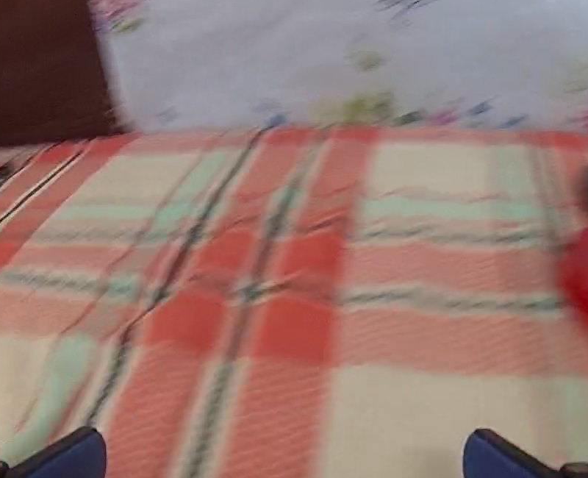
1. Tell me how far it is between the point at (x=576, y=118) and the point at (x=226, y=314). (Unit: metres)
I'd say 0.304 metres.
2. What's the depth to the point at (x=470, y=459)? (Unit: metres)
The point at (x=470, y=459) sits about 0.123 metres away.
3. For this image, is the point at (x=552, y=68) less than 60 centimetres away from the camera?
yes
